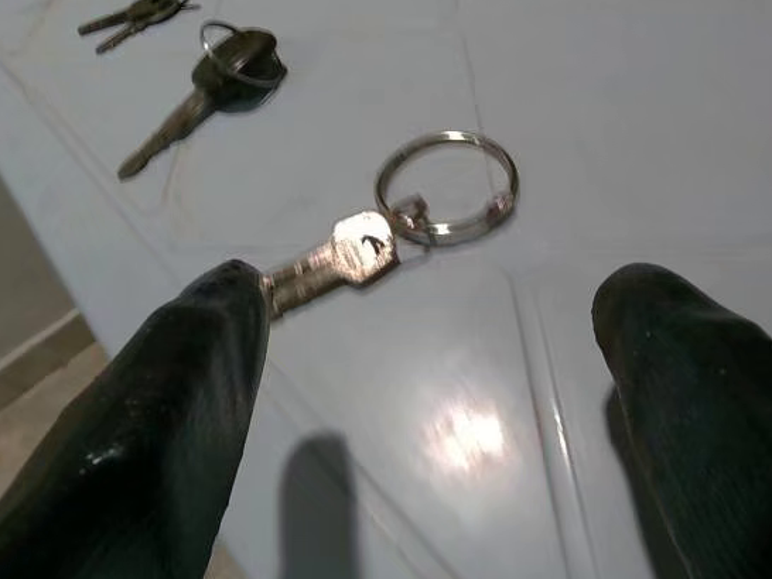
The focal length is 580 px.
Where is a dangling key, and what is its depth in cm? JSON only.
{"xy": [248, 51], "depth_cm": 21.4}
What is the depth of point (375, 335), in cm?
14.7
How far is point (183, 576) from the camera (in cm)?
6.8
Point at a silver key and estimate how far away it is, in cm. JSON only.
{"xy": [358, 254], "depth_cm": 16.1}
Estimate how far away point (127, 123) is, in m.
0.229
